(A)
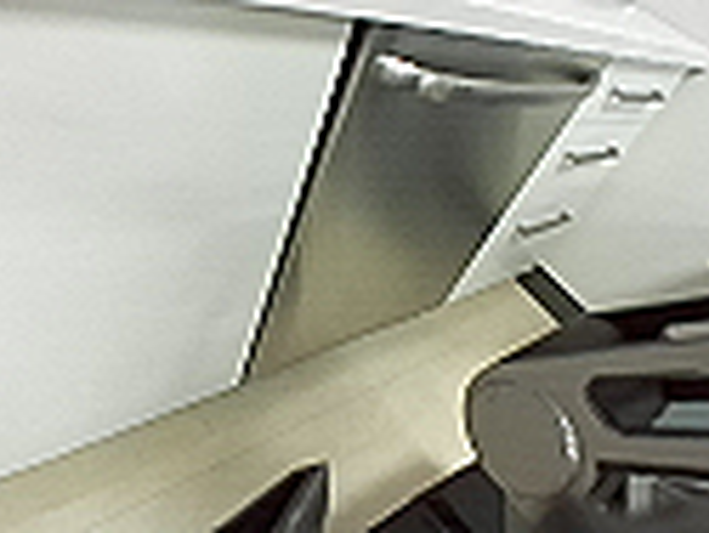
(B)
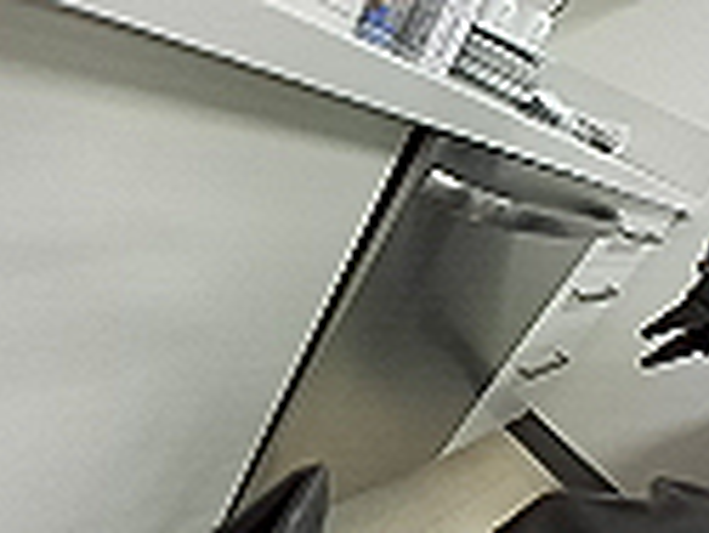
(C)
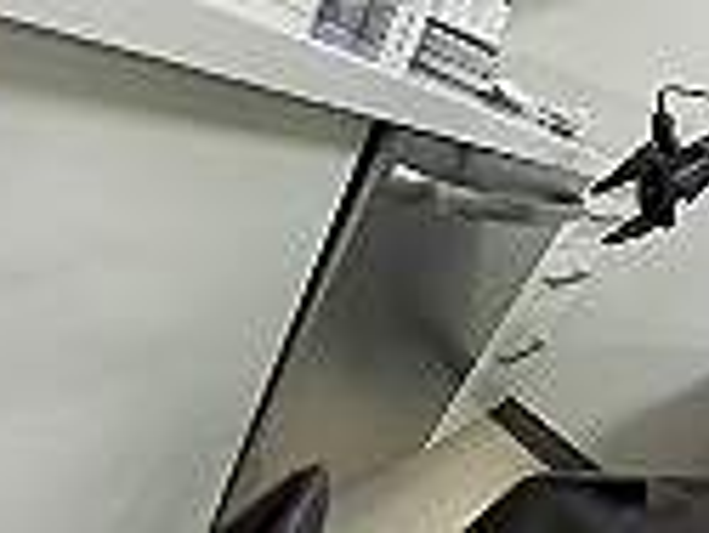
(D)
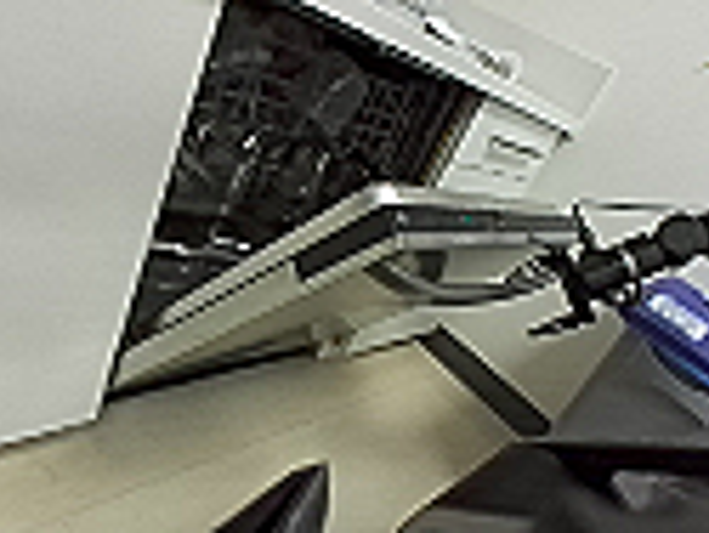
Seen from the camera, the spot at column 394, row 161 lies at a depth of 118 centimeters.
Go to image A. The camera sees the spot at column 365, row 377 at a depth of 127 centimeters.
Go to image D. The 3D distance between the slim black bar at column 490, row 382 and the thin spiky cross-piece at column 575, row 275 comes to 101 centimeters.
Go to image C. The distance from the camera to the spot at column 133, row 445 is 54 centimeters.
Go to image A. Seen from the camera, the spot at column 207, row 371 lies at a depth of 94 centimeters.
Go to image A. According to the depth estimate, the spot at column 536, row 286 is 173 centimeters from the camera.
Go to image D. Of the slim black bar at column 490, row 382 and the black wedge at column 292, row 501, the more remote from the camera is the slim black bar.
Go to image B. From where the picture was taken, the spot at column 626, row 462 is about 139 centimeters away.
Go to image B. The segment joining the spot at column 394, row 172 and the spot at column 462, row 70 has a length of 72 centimeters.
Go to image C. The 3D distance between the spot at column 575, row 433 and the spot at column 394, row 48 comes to 119 centimeters.
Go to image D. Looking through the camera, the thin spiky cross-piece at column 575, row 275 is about 75 centimeters away.
